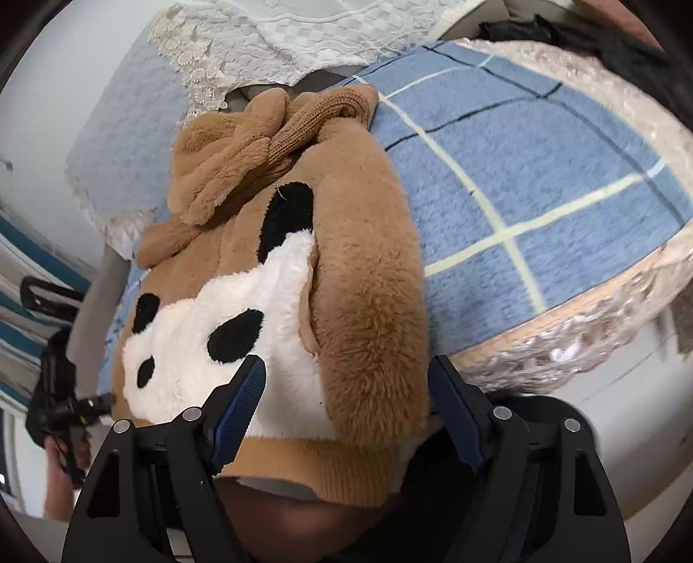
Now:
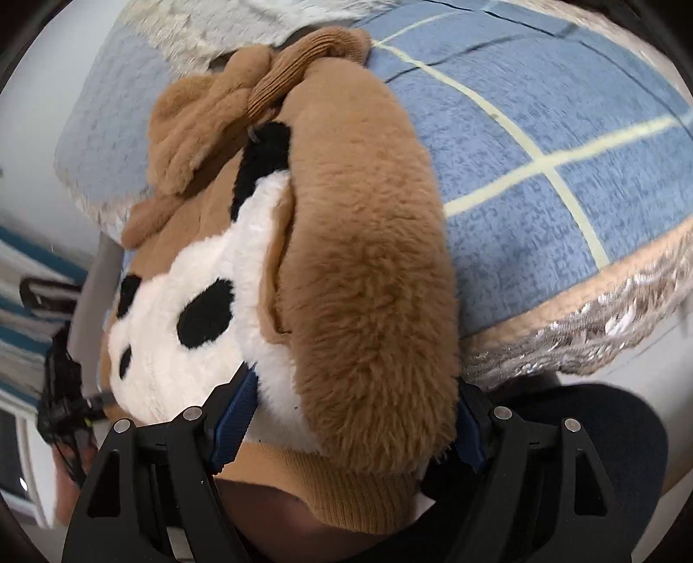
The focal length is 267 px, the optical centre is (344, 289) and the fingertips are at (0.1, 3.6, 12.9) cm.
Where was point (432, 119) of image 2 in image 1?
[424, 192]
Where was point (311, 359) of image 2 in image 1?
[335, 367]
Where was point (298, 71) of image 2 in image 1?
[314, 128]
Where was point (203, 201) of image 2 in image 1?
[223, 236]
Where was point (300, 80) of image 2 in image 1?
[317, 138]
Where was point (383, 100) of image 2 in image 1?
[388, 182]
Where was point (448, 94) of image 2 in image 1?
[439, 167]
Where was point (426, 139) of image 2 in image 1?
[418, 210]
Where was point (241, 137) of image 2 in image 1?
[258, 181]
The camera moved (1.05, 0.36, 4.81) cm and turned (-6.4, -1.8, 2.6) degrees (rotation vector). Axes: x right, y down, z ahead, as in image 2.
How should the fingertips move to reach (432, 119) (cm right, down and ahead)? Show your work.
Match in image 1: (424, 192)
Lens distortion: too large to triangulate
Depth: about 12.9 cm
Right of the camera: about 5.3 cm
Down from the camera: about -10.1 cm
From the fingertips = (right, down, depth) - fingertips = (5.3, -10.1, 12.9) - (0.1, 3.6, 12.9) = (5.2, -13.7, 0.0) cm
If I closed now, would that point be between the fingertips? no
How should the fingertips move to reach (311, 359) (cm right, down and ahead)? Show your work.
Match in image 1: (335, 367)
Lens distortion: small
With the camera's turn undone = (335, 367) rotated by (6.4, 1.8, -2.6) degrees = (346, 336)
Shift in x = 346 - 311 = 35 px
Pixels from centre = 346 - 344 = 2 px
Depth = (focal length * move right - pixels from centre * move ahead) / shift = (267 * 1.05 - 2 * 4.81) / 35 = (280.35 - 9.62) / 35 = 270.73 / 35 = 7.7 cm
Right of the camera = (x - centre x) * depth / focal length = (311 - 344) * 7.7 / 267 = -1.0 cm
Down from the camera = (y - centre y) * depth / focal length = (359 - 289) * 7.7 / 267 = 2.0 cm
From the fingertips = (right, down, depth) - fingertips = (-1.0, 2.0, 7.7) - (0.1, 3.6, 12.9) = (-1.1, -1.6, -5.2) cm
If I closed now, would that point be between the fingertips? no
